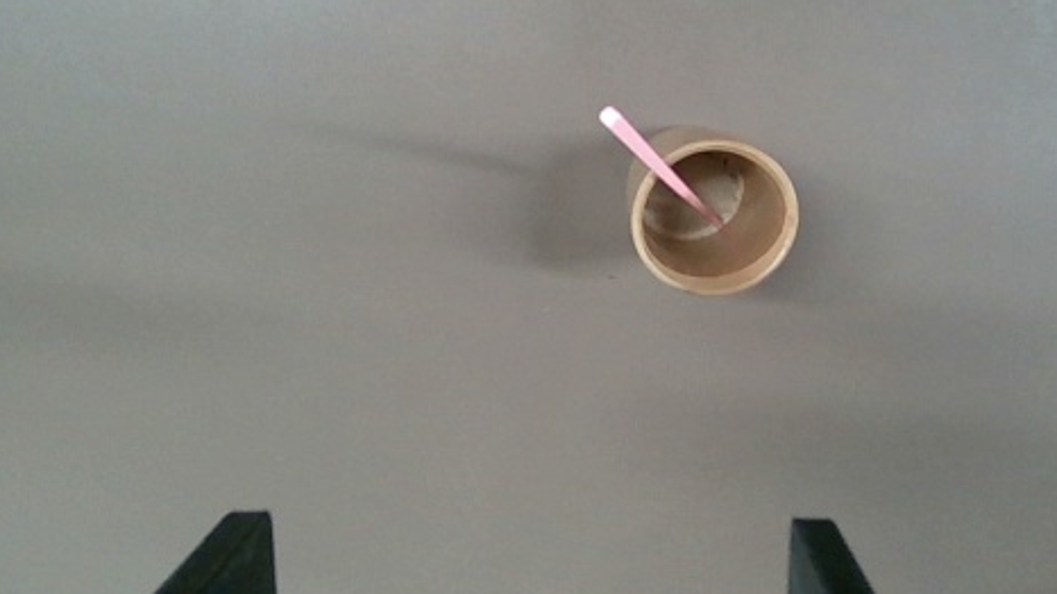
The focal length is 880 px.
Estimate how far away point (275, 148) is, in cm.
55.9
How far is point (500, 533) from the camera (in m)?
0.60
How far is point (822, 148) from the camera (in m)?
0.56
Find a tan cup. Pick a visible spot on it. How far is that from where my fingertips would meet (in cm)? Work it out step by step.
Where the fingertips would meet: at (539, 538), depth ≈ 16.4 cm
Tan cup: at (711, 259), depth ≈ 50.2 cm
Forward = object depth − fingertip depth = 50.2 − 16.4 = 33.8 cm
Right of the fingertips ≈ 7.5 cm
Down from the fingertips ≈ -3.7 cm
Straight-line distance = √(forward² + right² + down²) = √(33.8² + 7.5² + (-3.7)²) = 34.8 cm
